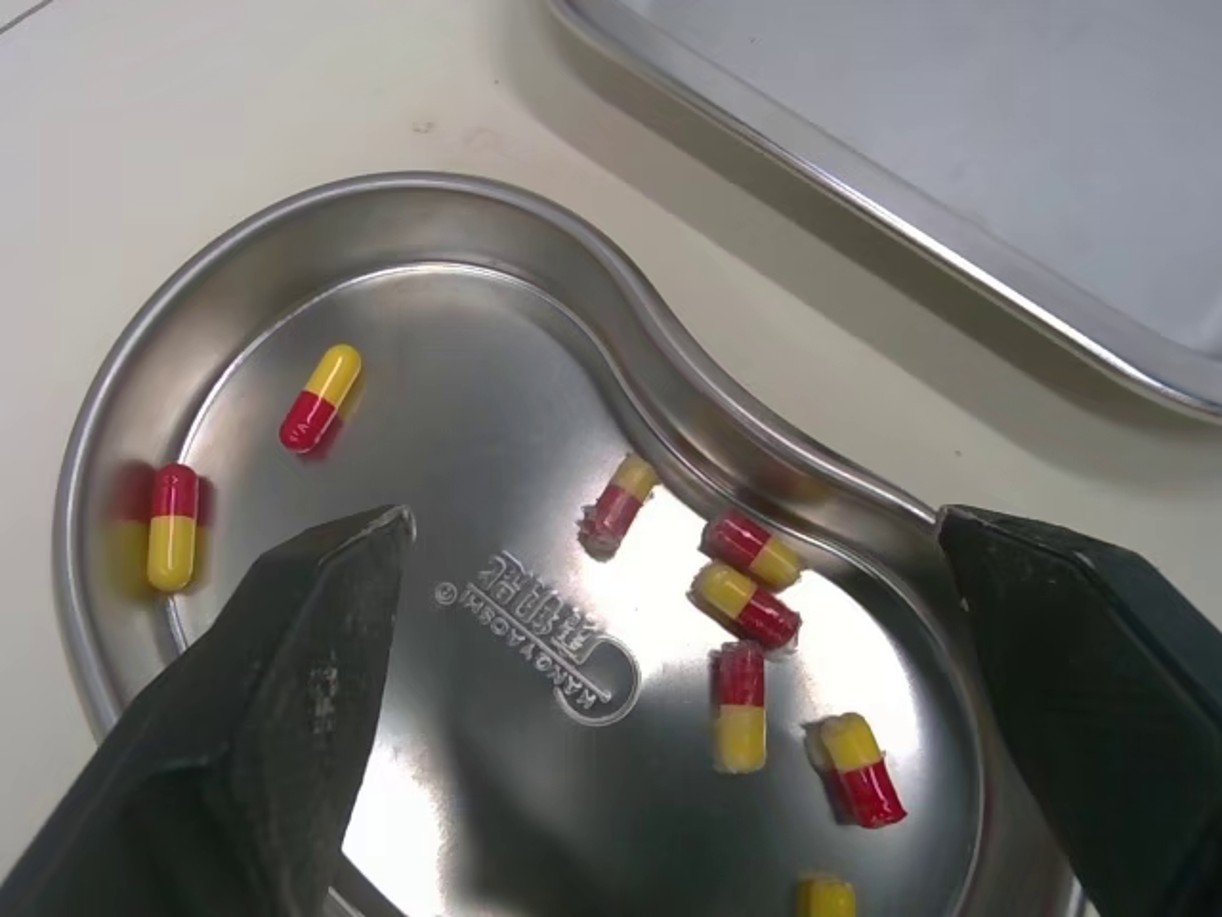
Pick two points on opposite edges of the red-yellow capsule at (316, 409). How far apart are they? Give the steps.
Actual span ≈ 2.2 cm
Edges: (292, 450), (353, 349)
Span in the image = √((353 - 292)² + (450 - 349)²) = 118 px
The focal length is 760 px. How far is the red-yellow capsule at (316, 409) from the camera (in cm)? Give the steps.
Depth = focal length · actual span / span in the image = 760 · 2.2 / 118 = 14.2 cm
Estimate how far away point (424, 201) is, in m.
0.140
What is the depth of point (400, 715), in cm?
12.9
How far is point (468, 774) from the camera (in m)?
0.126
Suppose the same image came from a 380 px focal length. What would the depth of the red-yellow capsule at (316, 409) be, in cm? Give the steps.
Depth = focal length · actual span / span in the image = 380 · 2.2 / 118 = 7.1 cm
